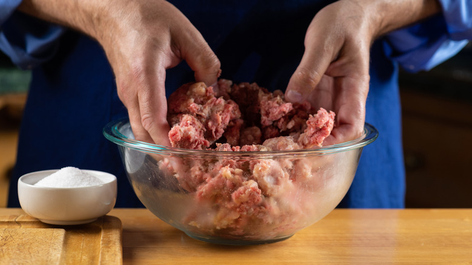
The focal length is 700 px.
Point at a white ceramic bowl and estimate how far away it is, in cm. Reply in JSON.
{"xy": [66, 198], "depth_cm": 67.2}
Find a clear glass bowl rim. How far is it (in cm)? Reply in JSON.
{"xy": [180, 152], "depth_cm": 62.3}
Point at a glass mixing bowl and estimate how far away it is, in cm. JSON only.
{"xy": [239, 187], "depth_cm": 63.1}
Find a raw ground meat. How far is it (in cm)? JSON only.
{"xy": [244, 176], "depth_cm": 63.3}
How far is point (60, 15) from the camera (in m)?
0.852
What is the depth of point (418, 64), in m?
1.002
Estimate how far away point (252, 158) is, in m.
0.618
